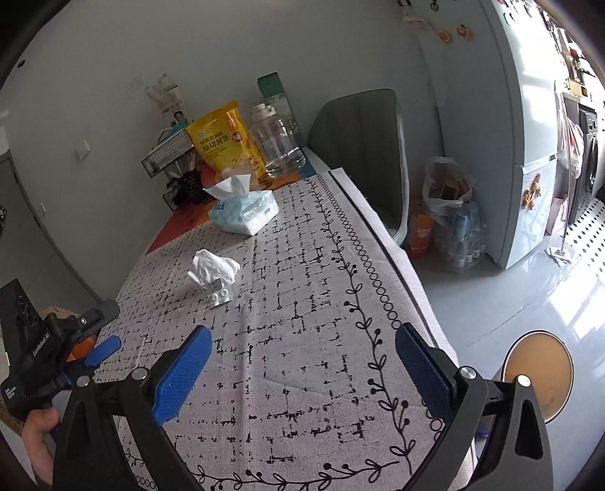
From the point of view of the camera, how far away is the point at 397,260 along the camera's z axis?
275mm

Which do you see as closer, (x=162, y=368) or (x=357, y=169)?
(x=162, y=368)

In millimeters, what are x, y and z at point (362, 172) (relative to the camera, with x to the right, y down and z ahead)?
(242, -350, 871)

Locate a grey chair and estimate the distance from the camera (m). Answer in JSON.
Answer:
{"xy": [363, 151], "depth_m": 0.816}

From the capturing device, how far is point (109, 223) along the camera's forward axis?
3.337 ft

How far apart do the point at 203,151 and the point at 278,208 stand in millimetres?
416

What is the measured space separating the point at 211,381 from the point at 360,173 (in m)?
0.887

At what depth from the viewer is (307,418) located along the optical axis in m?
0.169

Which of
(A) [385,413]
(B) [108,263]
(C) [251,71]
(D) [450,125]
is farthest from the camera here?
(B) [108,263]

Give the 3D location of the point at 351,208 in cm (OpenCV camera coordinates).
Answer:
(8.5, -8.8, 39.4)

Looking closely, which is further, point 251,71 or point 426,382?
point 251,71

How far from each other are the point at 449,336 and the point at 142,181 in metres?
1.605

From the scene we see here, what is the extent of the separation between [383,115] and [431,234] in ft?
2.387

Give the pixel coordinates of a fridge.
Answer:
[502, 113]

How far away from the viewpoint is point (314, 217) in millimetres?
413

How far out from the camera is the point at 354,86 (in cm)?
81.3

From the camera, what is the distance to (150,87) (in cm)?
55.1

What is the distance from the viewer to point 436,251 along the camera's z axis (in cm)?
112.4

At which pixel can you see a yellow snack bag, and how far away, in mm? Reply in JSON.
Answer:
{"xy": [223, 141], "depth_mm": 655}

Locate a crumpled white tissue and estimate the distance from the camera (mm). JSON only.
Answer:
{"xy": [212, 267], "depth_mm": 335}

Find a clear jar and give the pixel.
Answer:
[278, 146]

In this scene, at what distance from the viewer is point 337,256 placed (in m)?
0.315

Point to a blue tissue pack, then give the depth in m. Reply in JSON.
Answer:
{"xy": [244, 212], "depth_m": 0.422}
